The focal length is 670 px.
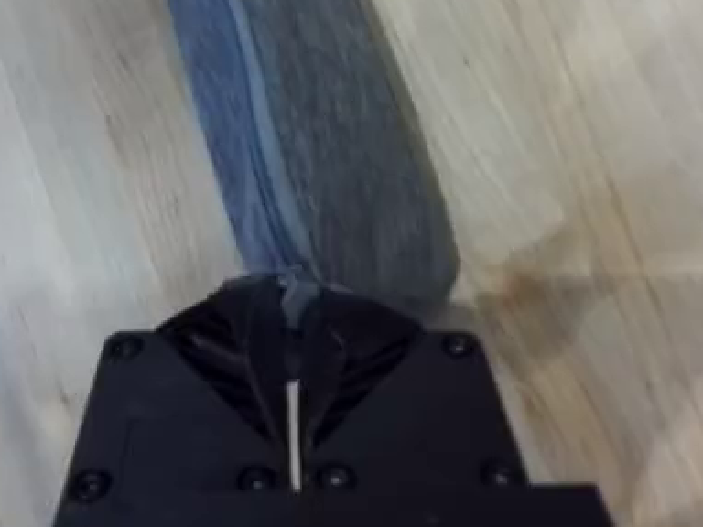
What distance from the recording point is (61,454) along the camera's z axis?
33.5cm

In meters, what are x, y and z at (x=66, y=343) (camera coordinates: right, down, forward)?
(-0.146, 0.041, 0.333)

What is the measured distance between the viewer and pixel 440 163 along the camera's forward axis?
0.949 feet

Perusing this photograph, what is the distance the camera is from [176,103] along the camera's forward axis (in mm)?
317

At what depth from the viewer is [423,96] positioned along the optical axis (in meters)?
0.290

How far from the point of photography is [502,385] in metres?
0.285

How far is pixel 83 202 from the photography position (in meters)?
0.330

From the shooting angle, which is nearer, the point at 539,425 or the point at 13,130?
the point at 539,425

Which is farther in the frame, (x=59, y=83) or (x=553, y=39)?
(x=59, y=83)

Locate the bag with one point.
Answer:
(310, 143)

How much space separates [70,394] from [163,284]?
7.8cm

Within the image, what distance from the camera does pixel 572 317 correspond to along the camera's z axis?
279 millimetres

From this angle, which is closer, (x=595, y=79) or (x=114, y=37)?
(x=595, y=79)

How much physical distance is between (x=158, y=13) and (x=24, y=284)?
0.513 ft

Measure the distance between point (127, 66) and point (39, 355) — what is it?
0.512 ft

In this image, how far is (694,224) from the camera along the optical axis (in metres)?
0.268

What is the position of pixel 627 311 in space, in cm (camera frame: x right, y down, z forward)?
(10.7, 1.9, 27.4)
